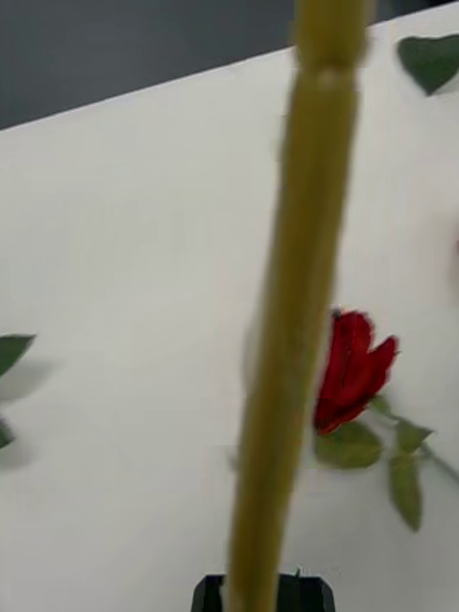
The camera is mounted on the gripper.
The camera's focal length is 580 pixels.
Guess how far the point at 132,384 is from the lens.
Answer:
The point at 132,384 lies at roughly 42.5 centimeters from the camera.
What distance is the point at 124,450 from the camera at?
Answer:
The point at 124,450 sits 40.4 centimeters from the camera.
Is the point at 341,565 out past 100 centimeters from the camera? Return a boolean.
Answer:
False
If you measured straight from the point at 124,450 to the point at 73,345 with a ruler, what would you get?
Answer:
The distance separating the point at 124,450 and the point at 73,345 is roughly 8.4 centimeters.
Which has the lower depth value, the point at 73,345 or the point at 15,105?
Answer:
When the point at 73,345 and the point at 15,105 are compared by distance to the camera, the closer is the point at 73,345.
